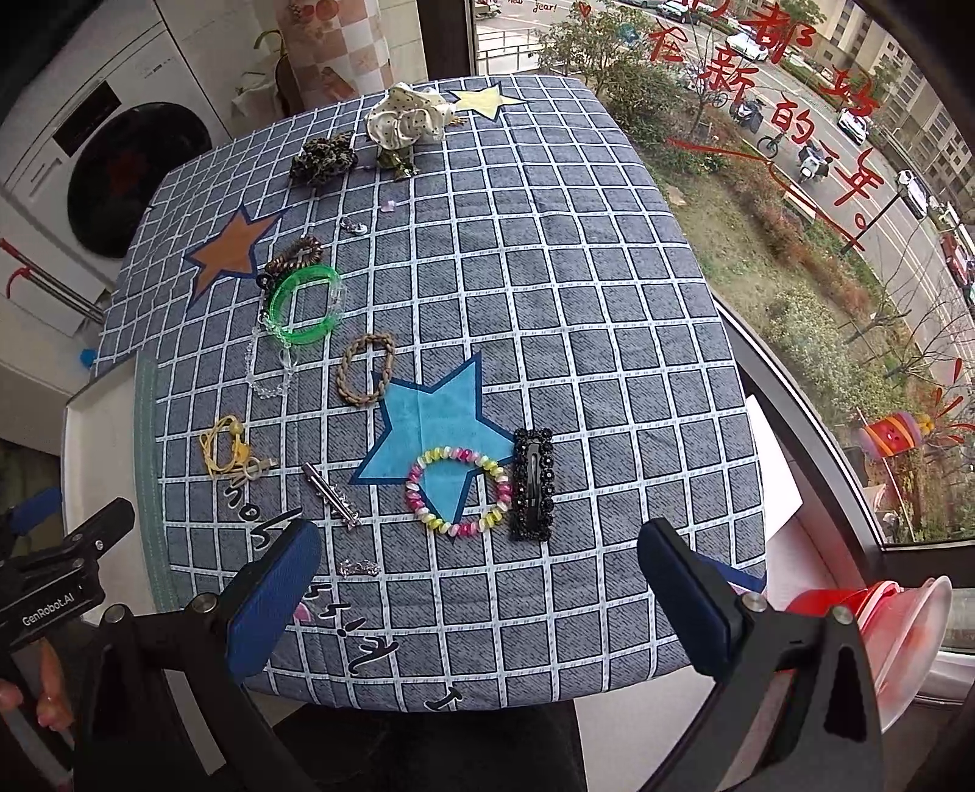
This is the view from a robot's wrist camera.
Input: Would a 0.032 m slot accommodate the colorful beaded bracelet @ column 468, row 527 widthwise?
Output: Nope
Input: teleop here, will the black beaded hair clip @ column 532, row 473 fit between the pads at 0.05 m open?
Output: Yep
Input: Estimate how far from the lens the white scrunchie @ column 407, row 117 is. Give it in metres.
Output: 0.297 m
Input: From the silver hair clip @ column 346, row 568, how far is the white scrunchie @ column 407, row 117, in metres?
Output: 0.431 m
